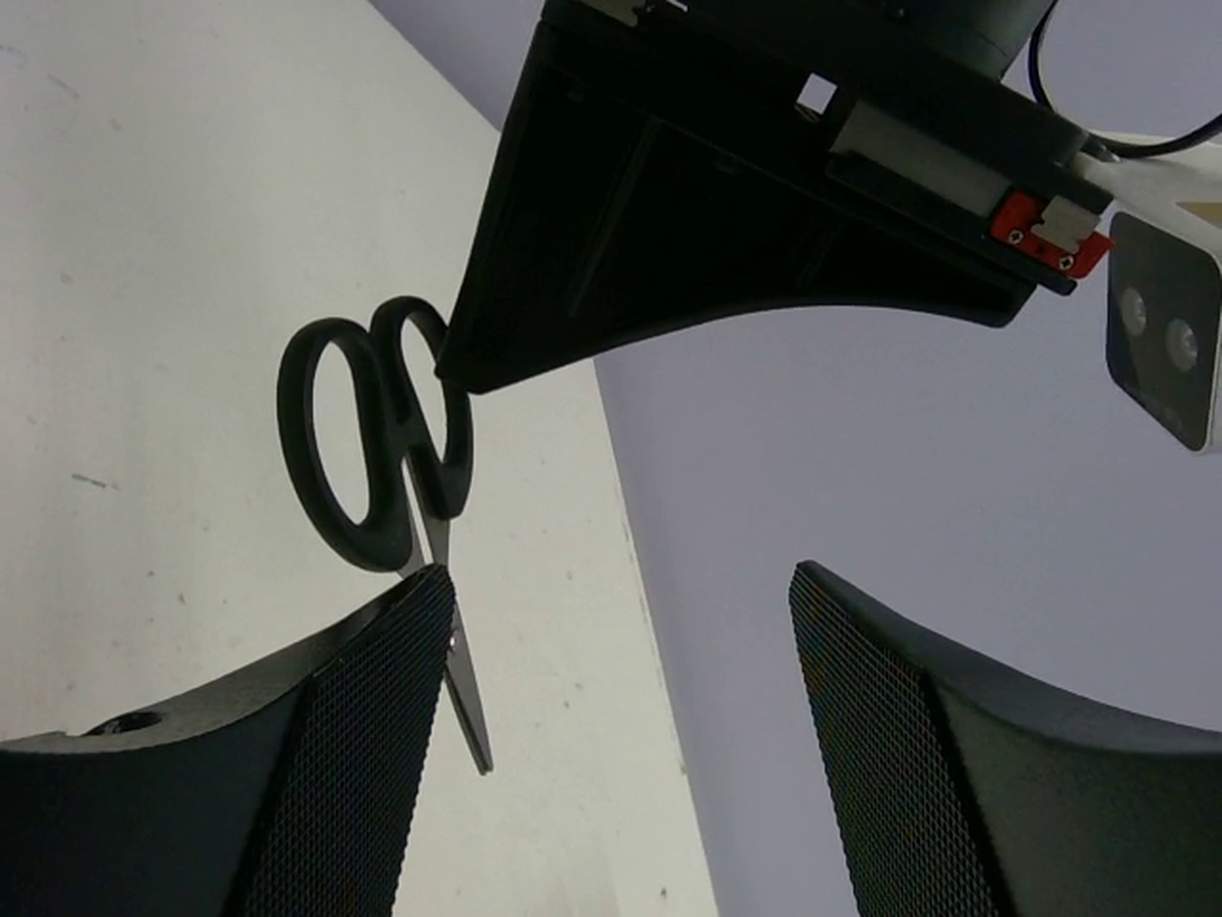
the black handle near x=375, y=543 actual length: 4.7cm.
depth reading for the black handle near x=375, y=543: 14.5cm.
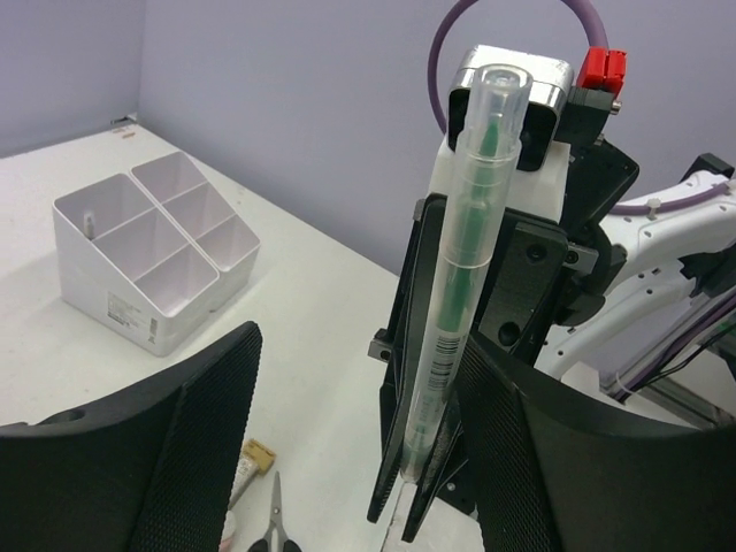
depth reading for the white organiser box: 53.2cm.
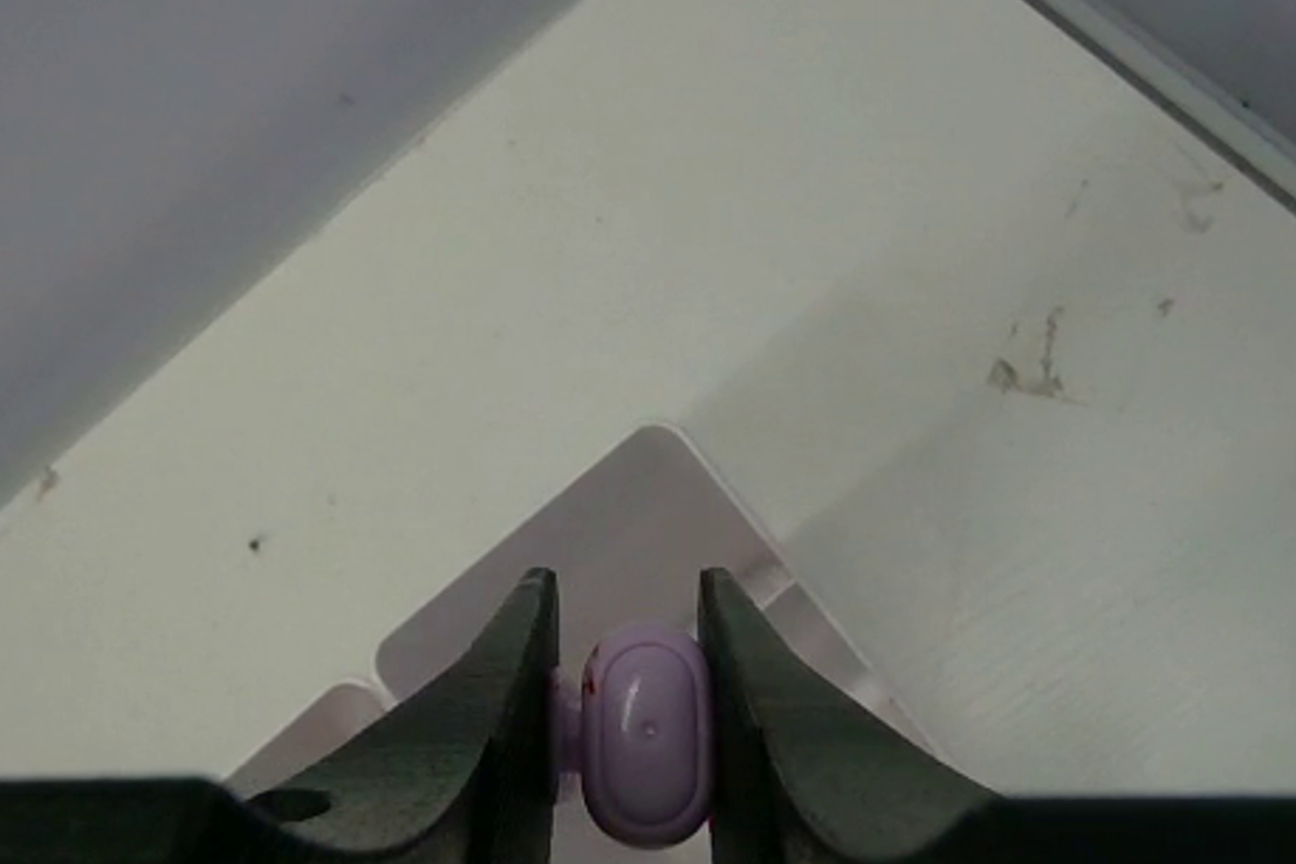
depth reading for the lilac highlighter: 11.4cm.
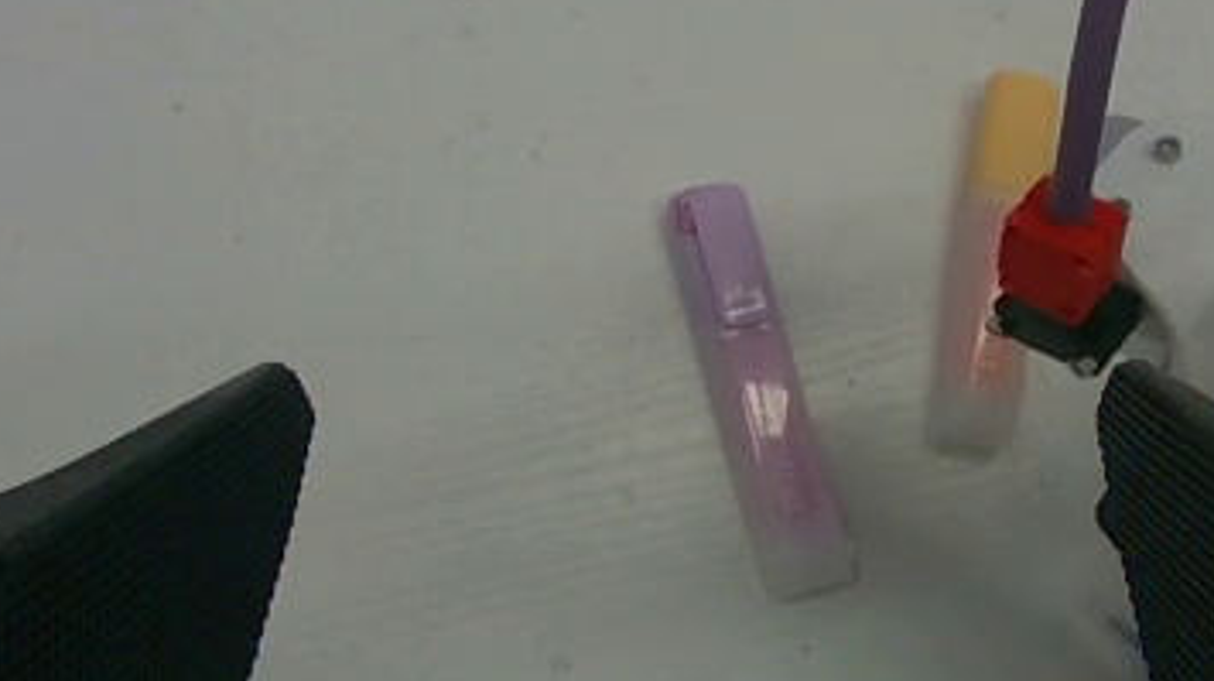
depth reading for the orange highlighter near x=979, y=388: 38.0cm.
